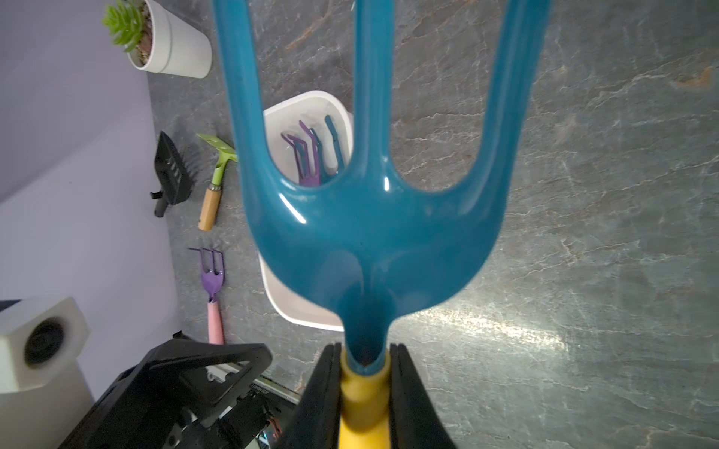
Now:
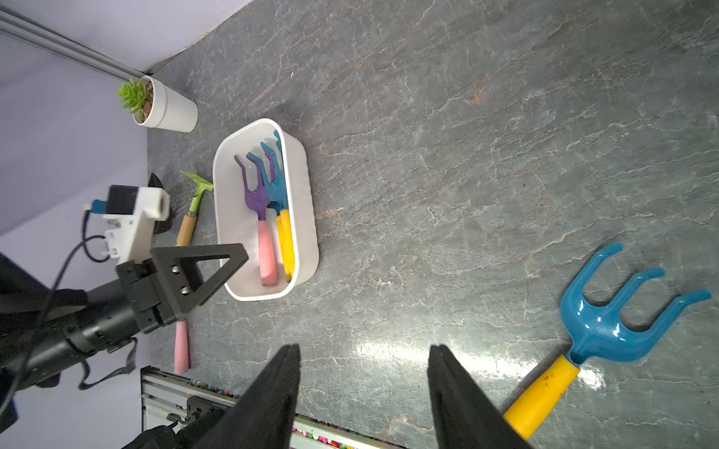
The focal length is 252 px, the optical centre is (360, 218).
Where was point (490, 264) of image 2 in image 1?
[650, 332]
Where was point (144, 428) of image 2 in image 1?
hidden
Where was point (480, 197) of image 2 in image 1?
[659, 240]
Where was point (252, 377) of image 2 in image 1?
[297, 374]
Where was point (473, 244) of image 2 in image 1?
[629, 302]
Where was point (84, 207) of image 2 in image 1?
[87, 170]
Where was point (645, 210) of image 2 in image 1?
out of view
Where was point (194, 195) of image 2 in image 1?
[217, 164]
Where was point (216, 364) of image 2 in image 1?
hidden
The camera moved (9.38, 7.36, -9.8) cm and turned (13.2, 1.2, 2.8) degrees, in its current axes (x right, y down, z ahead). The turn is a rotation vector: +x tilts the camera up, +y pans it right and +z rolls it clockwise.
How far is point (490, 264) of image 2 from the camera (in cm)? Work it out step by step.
In image 1: (650, 332)
Lens distortion: small
Corrected for the turn = (650, 332) rotated by (-13.2, -1.2, -2.8) degrees = (684, 390)
Parallax in x = 684 - 490 = 194 px
Pixels from centre = 684 - 360 = 324 px
Depth = (focal length · move right - pixels from centre · move ahead) / parallax = (252 · 9.38 - 324 · (-9.8)) / 194 = (2363.76 - (-3175.2)) / 194 = 5538.96 / 194 = 28.6 cm
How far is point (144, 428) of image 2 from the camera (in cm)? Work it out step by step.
In image 1: hidden, so can't triangulate
Depth ≈ 61.2 cm
